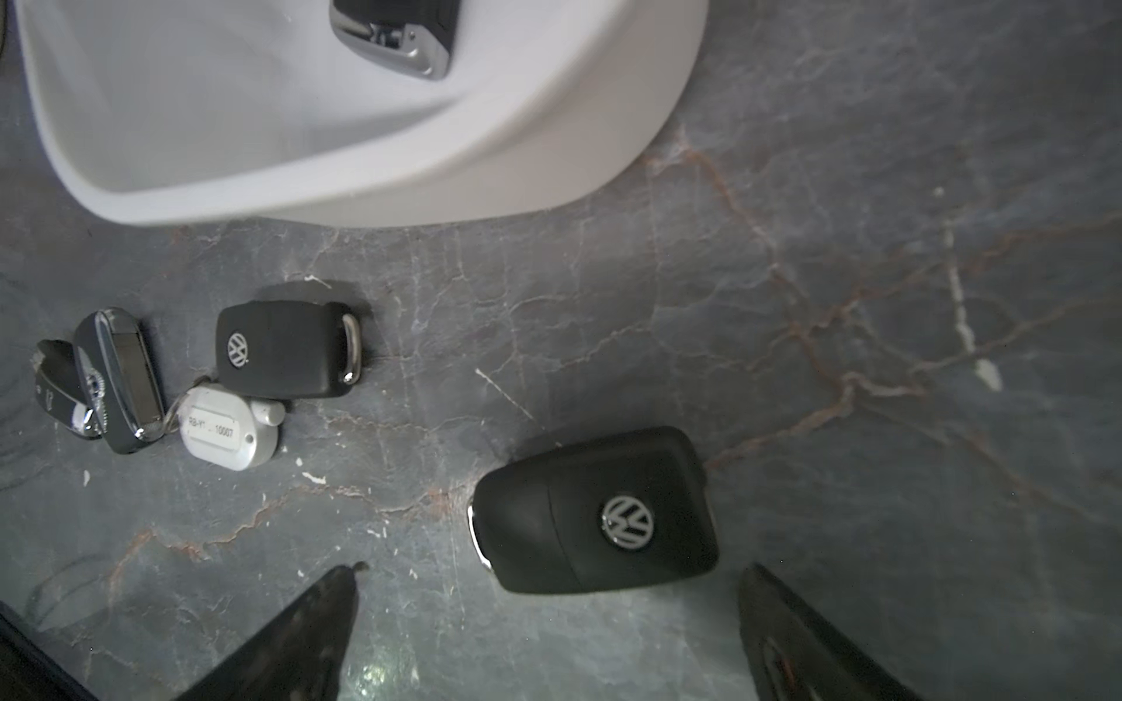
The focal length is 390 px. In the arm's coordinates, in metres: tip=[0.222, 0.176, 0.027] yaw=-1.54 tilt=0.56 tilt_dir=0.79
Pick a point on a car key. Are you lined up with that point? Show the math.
Car key: pixel (598, 516)
Spot straight below the gripper: (560, 558)
Gap right in the picture ≈ 0.009 m
Gap up in the picture ≈ 0.012 m
Picture right, in the arm's axes = (cos(yaw), sin(yaw)) = (cos(-1.54), sin(-1.54)) = (0.031, -1.000)
Picture up, in the arm's axes = (-sin(yaw), cos(yaw)) = (1.000, 0.031)
Move = gap right × picture right + gap up × picture up = 0.009 × (0.031, -1.000) + 0.012 × (1.000, 0.031) = (0.012, -0.009) m
New position = tip + move = (0.222, 0.176) + (0.012, -0.009) = (0.234, 0.167) m
Distance to move = √(0.012² + (-0.009)²) = 0.015 m
Lined up (within 0.02 m)? 0.015 < 0.02, so yes
